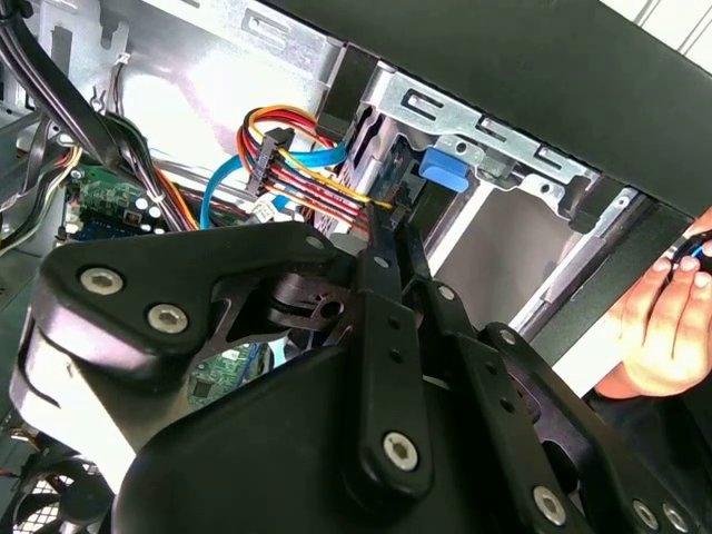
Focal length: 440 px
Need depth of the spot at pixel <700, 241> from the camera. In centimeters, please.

Approximately 34.2 cm

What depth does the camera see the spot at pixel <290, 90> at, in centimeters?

Approximately 28.2 cm

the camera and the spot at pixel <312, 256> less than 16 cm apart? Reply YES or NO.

YES

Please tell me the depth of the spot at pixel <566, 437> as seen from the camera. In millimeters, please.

Approximately 97 mm

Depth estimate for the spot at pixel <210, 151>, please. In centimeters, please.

Approximately 30.2 cm

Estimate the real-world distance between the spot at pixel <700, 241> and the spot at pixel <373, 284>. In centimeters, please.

Approximately 35.6 cm

